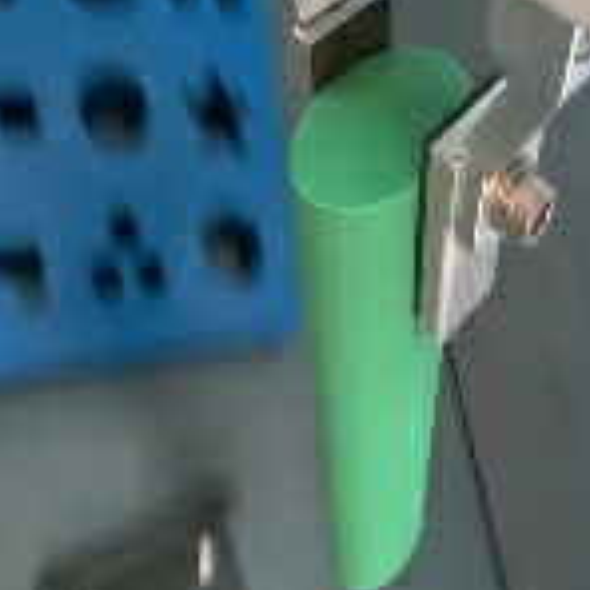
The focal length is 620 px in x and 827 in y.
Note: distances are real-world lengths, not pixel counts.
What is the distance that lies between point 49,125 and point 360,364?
31.8 centimetres

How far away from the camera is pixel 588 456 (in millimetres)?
459

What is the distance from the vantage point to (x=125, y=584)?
0.41 metres

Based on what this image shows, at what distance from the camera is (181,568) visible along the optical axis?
424 millimetres

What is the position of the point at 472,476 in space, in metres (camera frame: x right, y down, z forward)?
(0.151, 0.116, 0.509)

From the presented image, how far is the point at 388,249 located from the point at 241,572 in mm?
353

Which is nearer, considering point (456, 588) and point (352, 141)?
point (352, 141)

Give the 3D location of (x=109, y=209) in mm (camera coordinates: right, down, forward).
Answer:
(-114, -39, 406)

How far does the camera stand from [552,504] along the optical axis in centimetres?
47.4

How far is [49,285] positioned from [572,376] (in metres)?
0.37

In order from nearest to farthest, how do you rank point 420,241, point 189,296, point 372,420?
point 420,241 → point 372,420 → point 189,296

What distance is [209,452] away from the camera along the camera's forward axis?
449 mm

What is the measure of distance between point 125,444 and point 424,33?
33.5 cm

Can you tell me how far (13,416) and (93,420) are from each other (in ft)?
0.16

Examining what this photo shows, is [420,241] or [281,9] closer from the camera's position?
[420,241]

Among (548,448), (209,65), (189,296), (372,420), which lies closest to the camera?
(372,420)

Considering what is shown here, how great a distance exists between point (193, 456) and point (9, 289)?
0.14m

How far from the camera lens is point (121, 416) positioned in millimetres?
436

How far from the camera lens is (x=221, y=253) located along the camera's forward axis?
18.28 inches

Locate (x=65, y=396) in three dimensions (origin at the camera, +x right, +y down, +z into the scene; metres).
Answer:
(-0.150, 0.051, 0.428)

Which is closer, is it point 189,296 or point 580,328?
point 189,296

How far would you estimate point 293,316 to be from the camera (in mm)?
431

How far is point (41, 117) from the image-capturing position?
403 millimetres
